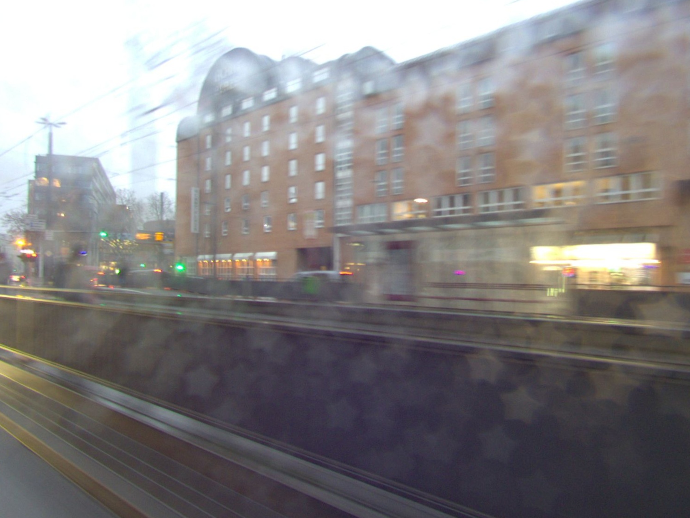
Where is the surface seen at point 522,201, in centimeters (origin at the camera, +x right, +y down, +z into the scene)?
(1453, -458, 3882)

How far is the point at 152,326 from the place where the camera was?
42.4 feet

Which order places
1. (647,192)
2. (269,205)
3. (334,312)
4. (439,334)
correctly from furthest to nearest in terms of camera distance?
(269,205) → (647,192) → (334,312) → (439,334)

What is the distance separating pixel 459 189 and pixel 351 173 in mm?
11039

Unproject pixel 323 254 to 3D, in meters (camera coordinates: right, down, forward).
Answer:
(-2.44, -0.42, 50.98)

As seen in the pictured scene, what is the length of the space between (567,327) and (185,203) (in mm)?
58246

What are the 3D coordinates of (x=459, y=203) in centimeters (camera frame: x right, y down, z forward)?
(1020, -486, 4215)

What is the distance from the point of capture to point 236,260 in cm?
5325

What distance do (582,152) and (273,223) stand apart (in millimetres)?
29842

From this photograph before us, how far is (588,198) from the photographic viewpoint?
101 ft

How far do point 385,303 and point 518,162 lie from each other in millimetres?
21533

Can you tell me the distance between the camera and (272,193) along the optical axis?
50.2 m

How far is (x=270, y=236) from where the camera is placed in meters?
50.2

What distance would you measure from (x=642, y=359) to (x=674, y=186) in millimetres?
23937

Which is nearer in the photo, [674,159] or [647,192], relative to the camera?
[674,159]

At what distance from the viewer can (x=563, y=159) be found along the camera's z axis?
31.8 m

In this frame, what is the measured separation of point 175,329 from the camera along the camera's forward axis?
40.5 ft

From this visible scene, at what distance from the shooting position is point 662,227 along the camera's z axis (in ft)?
93.2

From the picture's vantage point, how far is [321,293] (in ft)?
62.8

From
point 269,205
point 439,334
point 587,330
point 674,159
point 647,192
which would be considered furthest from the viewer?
point 269,205

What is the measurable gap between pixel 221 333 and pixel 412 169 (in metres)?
30.6

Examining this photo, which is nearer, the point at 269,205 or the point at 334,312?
the point at 334,312
